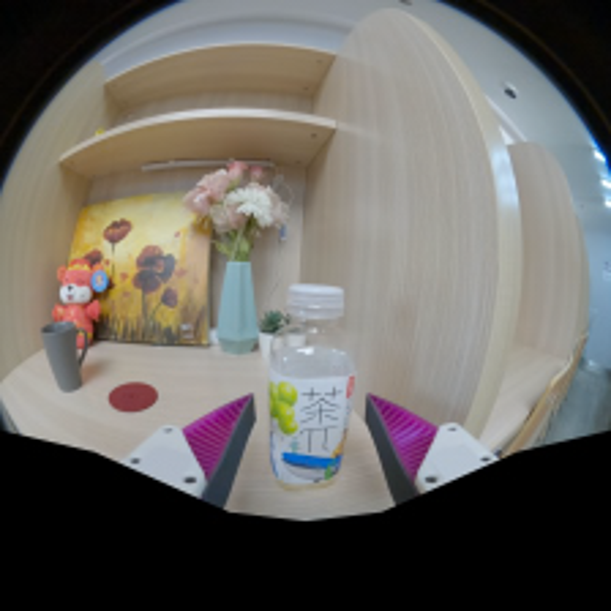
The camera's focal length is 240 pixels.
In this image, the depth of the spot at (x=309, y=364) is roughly 5.9in.
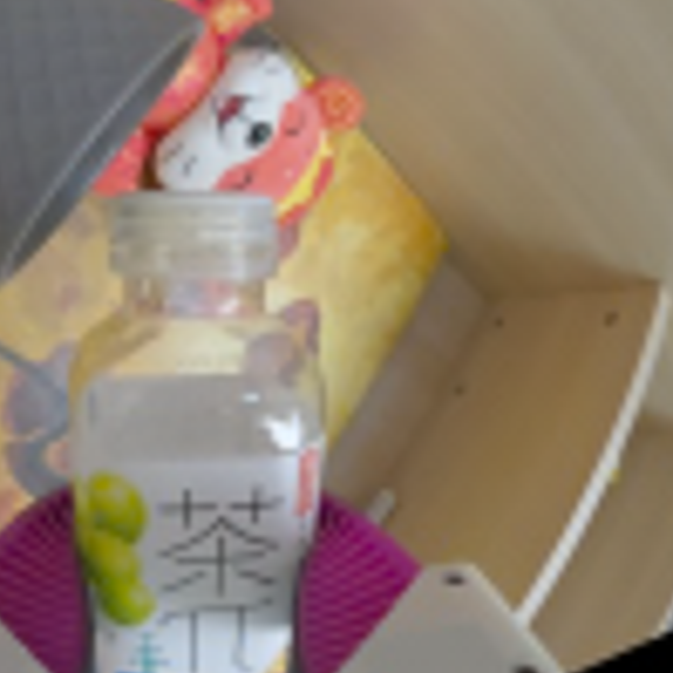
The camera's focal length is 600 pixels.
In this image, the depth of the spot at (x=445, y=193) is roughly 21.7in.
